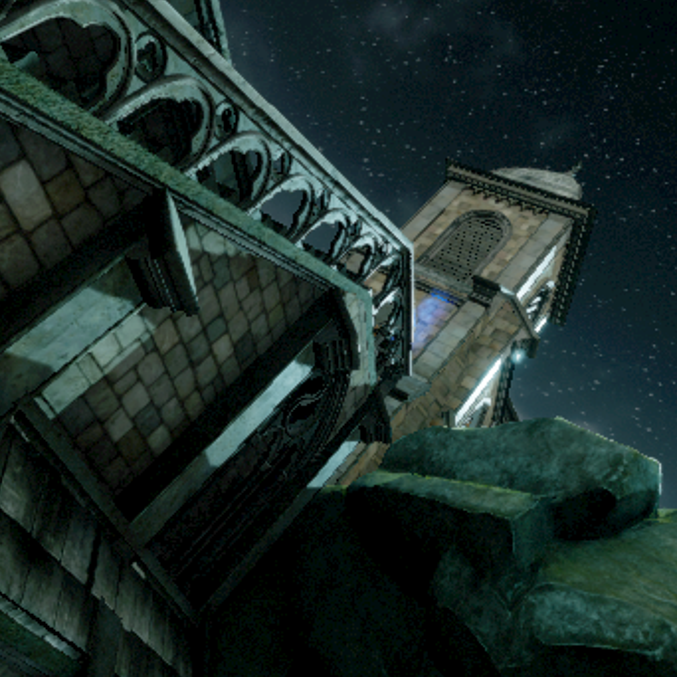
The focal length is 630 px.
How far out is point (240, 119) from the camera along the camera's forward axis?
6.72 metres

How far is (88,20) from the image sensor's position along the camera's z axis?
197 inches

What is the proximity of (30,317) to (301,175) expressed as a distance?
3842mm

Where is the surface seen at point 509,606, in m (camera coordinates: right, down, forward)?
(2.01, 3.17, 7.24)

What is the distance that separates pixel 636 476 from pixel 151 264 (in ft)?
20.1

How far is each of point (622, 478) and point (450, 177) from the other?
61.8 feet

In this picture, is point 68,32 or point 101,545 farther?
point 68,32

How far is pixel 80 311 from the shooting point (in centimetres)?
553

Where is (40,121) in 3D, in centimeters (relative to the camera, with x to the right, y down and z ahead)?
(-229, -164, 497)

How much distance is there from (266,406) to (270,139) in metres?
3.53

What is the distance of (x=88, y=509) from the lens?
6.64 meters

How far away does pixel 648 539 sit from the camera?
7.70 metres

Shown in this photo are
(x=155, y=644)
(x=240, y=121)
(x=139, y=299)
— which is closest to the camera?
(x=139, y=299)

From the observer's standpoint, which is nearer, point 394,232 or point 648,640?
point 648,640

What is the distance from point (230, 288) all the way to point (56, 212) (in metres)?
2.61

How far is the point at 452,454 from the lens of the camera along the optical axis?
9.67 meters

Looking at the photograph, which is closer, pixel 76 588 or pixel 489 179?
pixel 76 588

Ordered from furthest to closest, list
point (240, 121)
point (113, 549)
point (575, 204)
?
point (575, 204) > point (113, 549) > point (240, 121)

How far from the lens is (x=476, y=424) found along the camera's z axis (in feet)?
67.7

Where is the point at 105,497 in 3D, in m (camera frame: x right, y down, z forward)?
(-2.53, 1.75, 6.71)

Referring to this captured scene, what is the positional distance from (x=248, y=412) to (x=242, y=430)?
10.7 inches

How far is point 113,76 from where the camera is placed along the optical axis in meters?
5.36

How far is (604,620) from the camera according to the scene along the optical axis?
6639mm
